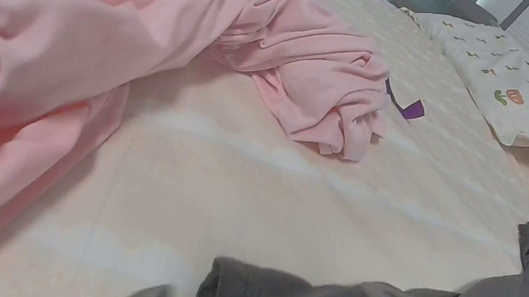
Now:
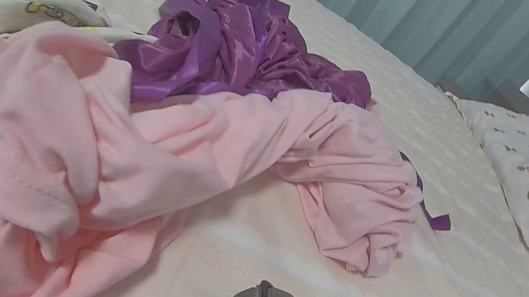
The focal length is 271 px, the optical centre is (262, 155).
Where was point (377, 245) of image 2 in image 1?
[349, 116]
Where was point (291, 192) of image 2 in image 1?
[246, 82]
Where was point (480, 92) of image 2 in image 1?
[436, 6]
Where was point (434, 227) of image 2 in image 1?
[406, 117]
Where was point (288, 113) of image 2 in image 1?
out of view
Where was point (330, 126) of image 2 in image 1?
[277, 0]
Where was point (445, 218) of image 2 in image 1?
[417, 105]
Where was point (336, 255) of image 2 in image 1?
[306, 137]
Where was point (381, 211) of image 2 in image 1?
[347, 80]
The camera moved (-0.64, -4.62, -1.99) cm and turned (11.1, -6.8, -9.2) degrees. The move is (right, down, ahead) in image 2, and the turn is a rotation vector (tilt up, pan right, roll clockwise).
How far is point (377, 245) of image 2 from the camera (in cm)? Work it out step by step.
In image 1: (349, 116)
Lens distortion: too large to triangulate
Depth ≈ 18.3 cm
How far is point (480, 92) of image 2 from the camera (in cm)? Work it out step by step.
In image 1: (436, 6)
Lens distortion: too large to triangulate
Depth ≈ 117.6 cm
